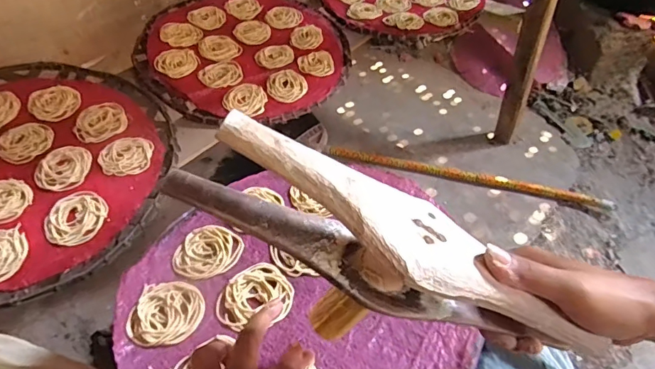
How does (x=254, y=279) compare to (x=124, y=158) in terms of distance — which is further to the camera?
(x=124, y=158)

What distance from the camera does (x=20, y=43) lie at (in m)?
0.86

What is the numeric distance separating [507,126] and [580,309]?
0.92 meters

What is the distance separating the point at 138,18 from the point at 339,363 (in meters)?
0.88

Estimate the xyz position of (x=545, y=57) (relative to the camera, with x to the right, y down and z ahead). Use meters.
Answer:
(0.629, -0.370, 1.321)

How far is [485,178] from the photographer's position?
1.07 metres

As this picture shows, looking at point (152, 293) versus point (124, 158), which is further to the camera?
point (124, 158)

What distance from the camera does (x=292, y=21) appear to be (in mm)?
906

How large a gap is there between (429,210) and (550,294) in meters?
0.09

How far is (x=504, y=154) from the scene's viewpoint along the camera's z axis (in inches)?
45.35

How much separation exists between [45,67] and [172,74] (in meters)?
0.20

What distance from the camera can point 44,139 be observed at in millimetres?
672

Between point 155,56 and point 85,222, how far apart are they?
1.109 ft

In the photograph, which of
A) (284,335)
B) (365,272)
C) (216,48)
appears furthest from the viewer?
(216,48)

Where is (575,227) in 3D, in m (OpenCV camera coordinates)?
(0.526, 0.089, 1.002)

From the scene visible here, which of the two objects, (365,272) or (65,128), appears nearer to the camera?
(365,272)

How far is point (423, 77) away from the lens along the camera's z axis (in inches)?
55.20

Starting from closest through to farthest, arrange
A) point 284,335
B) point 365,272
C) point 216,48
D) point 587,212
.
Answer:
point 365,272
point 284,335
point 216,48
point 587,212

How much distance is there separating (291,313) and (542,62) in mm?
1168

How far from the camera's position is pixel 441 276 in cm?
29.0

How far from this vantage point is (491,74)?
137.2cm

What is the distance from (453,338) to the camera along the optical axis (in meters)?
0.43

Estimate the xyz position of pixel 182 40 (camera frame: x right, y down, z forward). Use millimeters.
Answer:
(-270, -269, 840)
